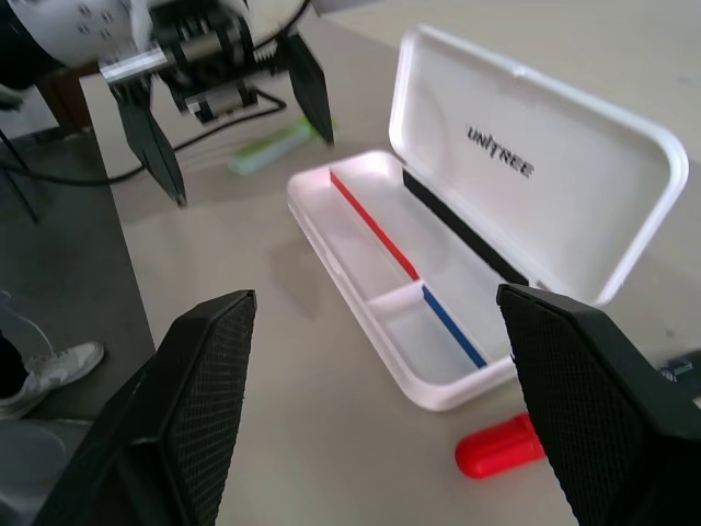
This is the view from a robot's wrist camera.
sensor-to-spot at [152, 389] distance ... 62 millimeters.
the spot at [472, 295] depth (from camera) ... 245 millimeters.
farther of the spot at [62, 26] and the spot at [34, 500] ... The spot at [34, 500].
farther from viewpoint the spot at [135, 215] vs the spot at [484, 390] ... The spot at [135, 215].
viewer distance to the spot at [477, 55] ... 232 millimeters.
